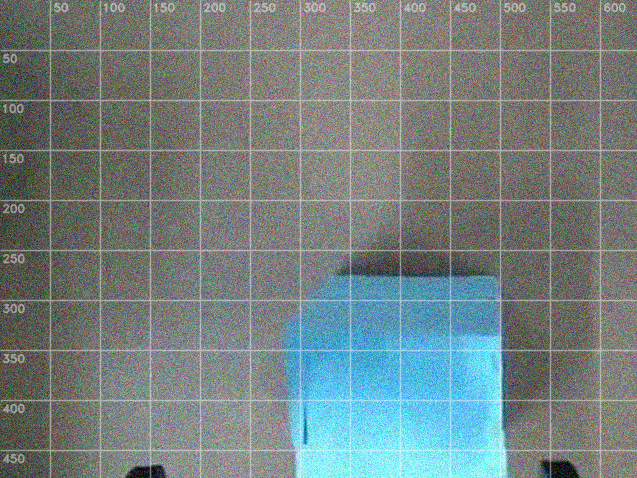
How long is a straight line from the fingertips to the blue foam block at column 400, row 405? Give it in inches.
0.7 inches.
